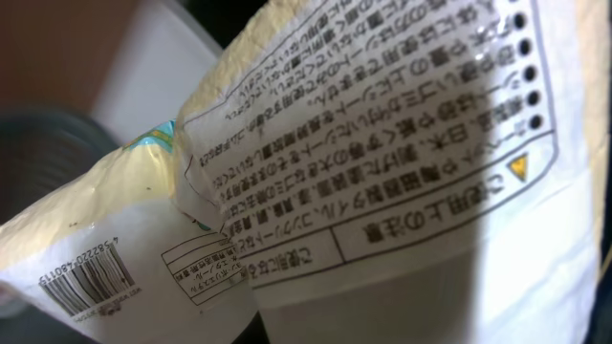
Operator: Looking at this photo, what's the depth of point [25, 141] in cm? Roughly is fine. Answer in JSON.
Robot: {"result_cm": 39}
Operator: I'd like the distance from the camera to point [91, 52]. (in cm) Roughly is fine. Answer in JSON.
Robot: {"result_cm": 43}
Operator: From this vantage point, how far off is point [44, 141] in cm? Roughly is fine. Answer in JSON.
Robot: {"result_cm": 40}
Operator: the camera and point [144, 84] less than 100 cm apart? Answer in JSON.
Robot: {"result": true}
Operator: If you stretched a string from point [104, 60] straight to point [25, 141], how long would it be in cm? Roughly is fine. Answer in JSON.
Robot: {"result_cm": 15}
